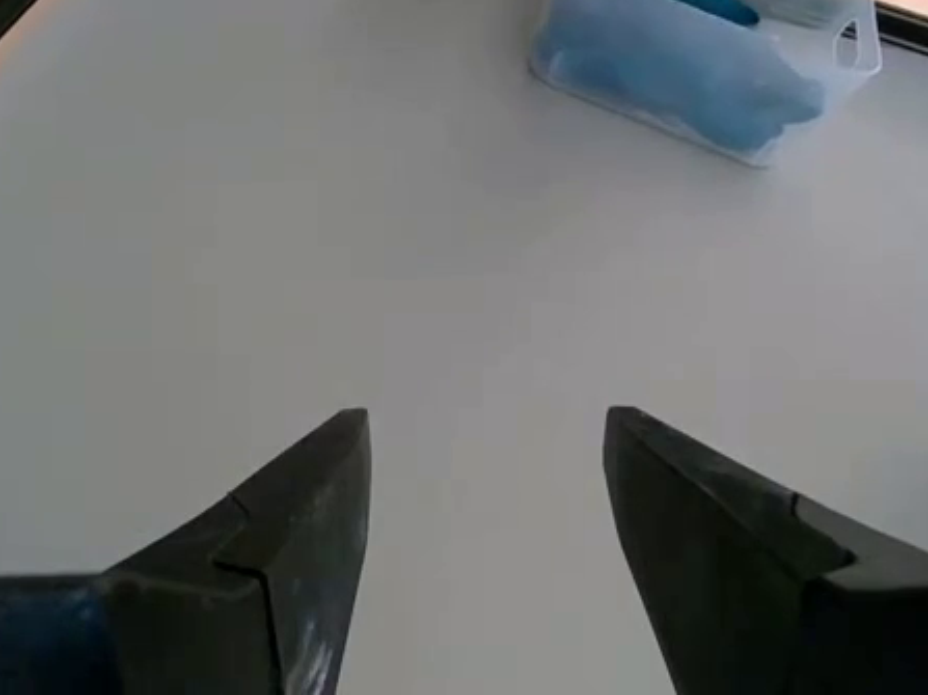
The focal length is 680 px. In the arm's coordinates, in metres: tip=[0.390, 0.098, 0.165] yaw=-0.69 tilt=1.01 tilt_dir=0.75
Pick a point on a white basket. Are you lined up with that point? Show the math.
White basket: pixel (733, 84)
Spot straight below the gripper: (366, 646)
Offset right in the picture ≈ 0.196 m
Offset up in the picture ≈ 0.302 m
Picture right, in the arm's axes = (cos(yaw), sin(yaw)) = (cos(-0.69), sin(-0.69)) = (0.771, -0.637)
Picture up, in the arm's axes = (-sin(yaw), cos(yaw)) = (0.637, 0.771)
Move = offset right * picture right + offset up * picture up = 0.196 * (0.771, -0.637) + 0.302 * (0.637, 0.771) = (0.343, 0.108) m
Goal = tip + move = (0.390, 0.098) + (0.343, 0.108) = (0.733, 0.206) m
Distance to move = sqrt(0.343^2 + 0.108^2) = 0.360 m
Lined up (within 0.02 m)? 0.360 >= 0.02, so no
